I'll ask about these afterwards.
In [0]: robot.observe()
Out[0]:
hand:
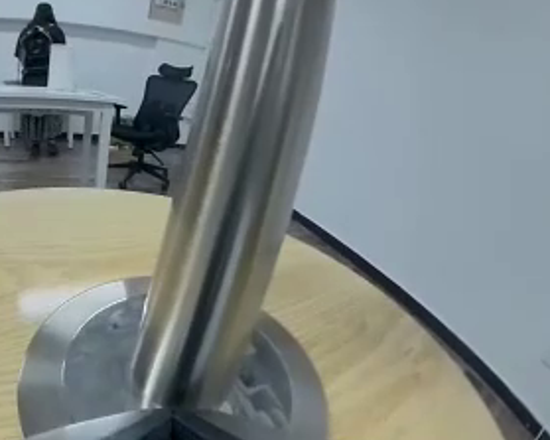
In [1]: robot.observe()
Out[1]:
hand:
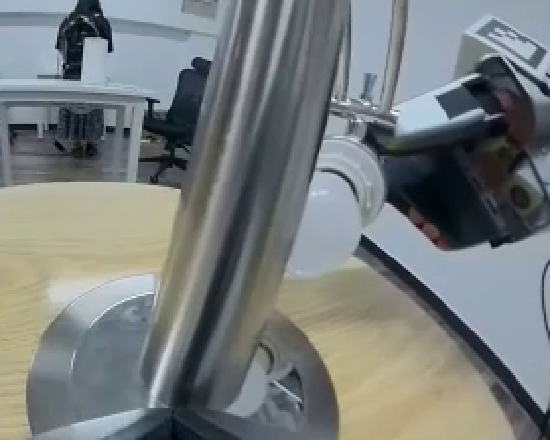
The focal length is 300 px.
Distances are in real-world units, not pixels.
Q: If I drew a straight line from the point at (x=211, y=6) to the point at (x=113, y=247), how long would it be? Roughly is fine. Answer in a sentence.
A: The point at (x=211, y=6) and the point at (x=113, y=247) are 436 centimetres apart.
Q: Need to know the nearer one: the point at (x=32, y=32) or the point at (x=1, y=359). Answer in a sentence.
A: Looking at the point at (x=32, y=32) and the point at (x=1, y=359), what sits nearer the lens is the point at (x=1, y=359).
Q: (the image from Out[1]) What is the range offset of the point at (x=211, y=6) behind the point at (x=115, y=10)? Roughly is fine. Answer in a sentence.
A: Along the optical axis, the point at (x=211, y=6) is offset behind the point at (x=115, y=10) by 61 centimetres.
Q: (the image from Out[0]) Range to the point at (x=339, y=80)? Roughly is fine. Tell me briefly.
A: The depth of the point at (x=339, y=80) is 253 centimetres.
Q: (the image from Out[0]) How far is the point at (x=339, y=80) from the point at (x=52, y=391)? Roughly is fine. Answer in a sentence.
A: The real-world distance between the point at (x=339, y=80) and the point at (x=52, y=391) is approximately 282 centimetres.
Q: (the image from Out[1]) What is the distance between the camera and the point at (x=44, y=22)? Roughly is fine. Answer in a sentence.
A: Looking through the camera, the point at (x=44, y=22) is about 252 centimetres away.
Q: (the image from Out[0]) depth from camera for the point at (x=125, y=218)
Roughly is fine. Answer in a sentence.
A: By my estimate, the point at (x=125, y=218) is 30 centimetres from the camera.
